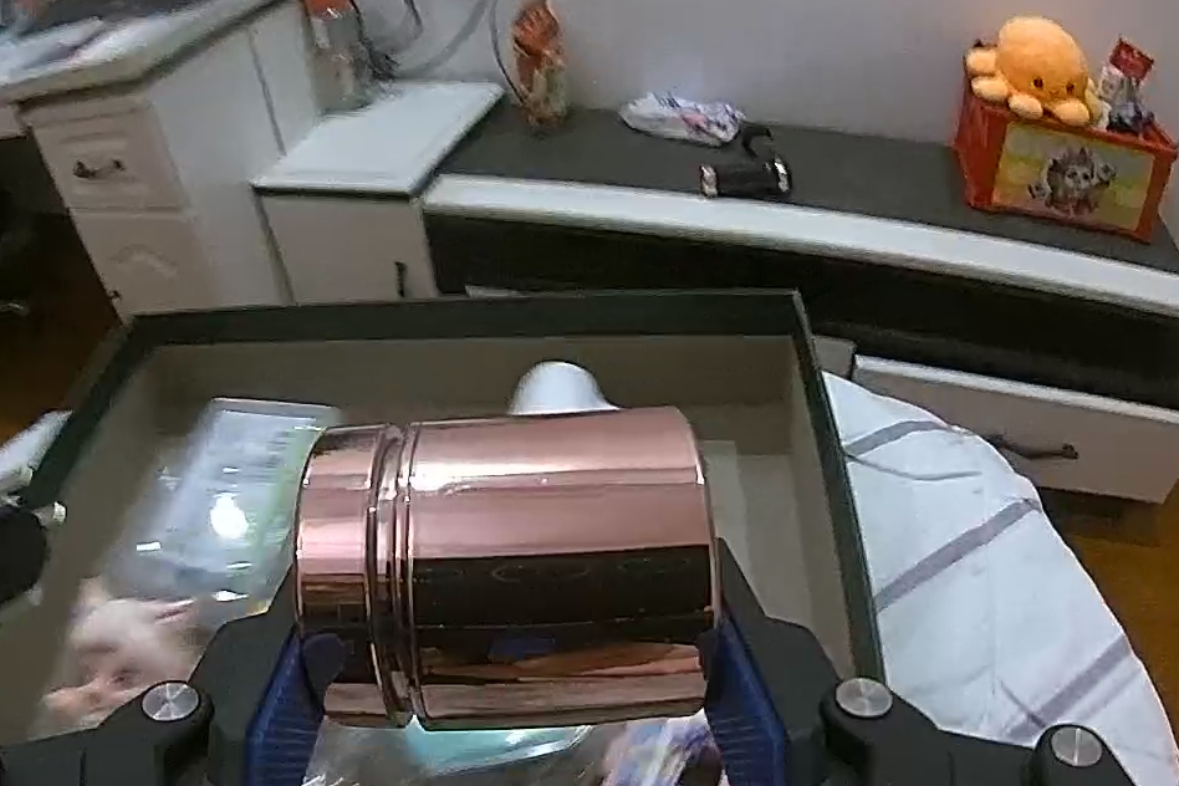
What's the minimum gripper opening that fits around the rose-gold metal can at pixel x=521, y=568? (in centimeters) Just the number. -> 5.2
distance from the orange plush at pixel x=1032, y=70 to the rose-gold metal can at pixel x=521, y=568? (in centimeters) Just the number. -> 108.6
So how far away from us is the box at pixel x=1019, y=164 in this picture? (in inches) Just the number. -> 34.7
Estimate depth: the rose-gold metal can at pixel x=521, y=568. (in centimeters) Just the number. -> 8.9
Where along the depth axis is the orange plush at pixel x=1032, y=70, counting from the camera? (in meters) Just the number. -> 0.803
